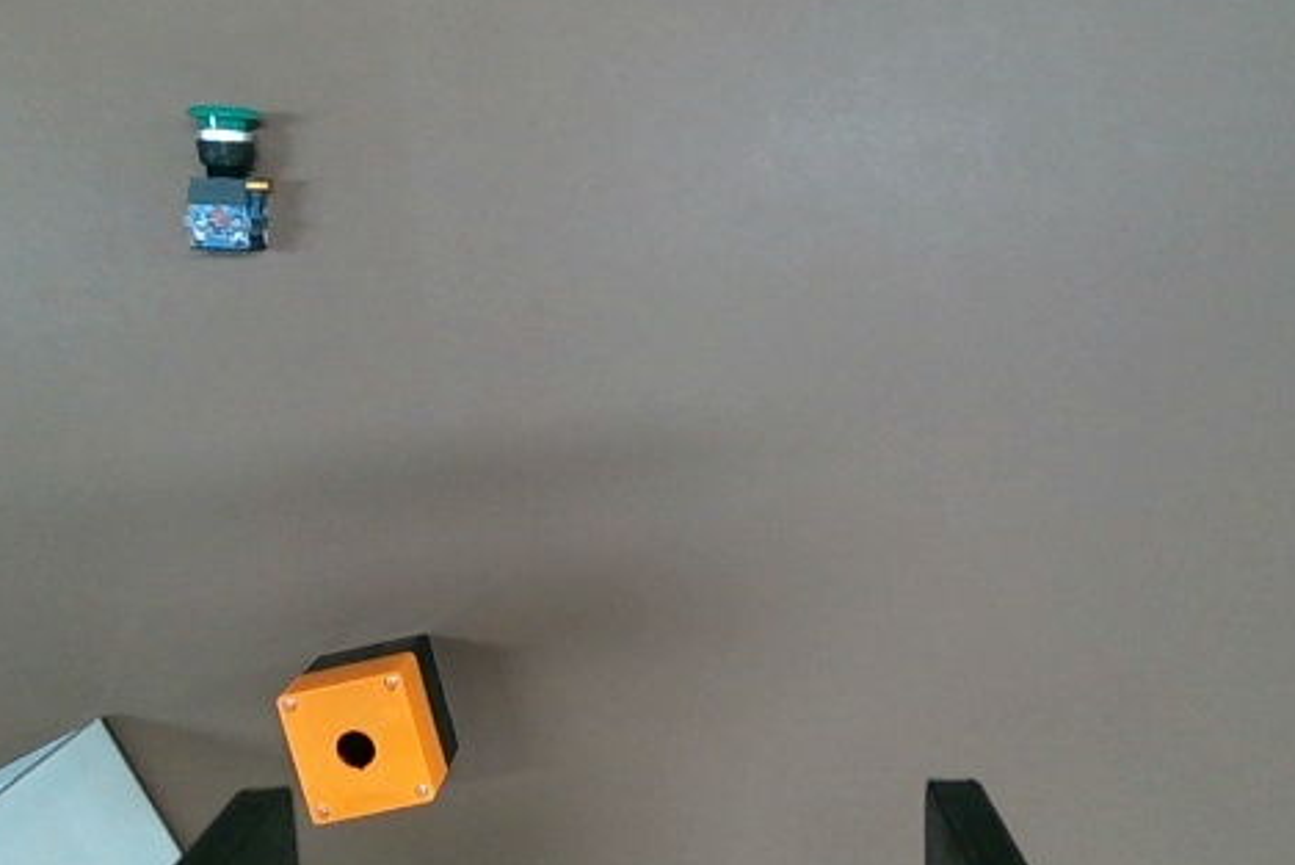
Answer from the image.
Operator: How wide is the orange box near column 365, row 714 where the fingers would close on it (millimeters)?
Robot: Approximately 87 mm.
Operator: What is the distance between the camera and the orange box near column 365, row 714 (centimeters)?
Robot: It's about 58.6 cm away.
